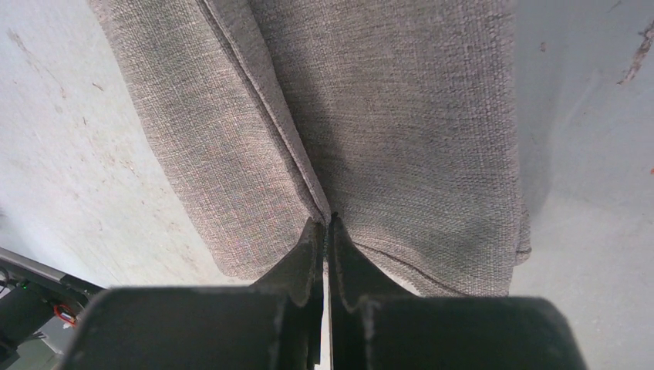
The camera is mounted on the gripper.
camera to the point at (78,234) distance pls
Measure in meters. 0.320
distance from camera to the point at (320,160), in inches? 5.3
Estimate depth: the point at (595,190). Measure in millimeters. 111
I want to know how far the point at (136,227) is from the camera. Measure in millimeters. 262
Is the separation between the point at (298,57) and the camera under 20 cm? Yes.
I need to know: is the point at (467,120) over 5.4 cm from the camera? Yes.
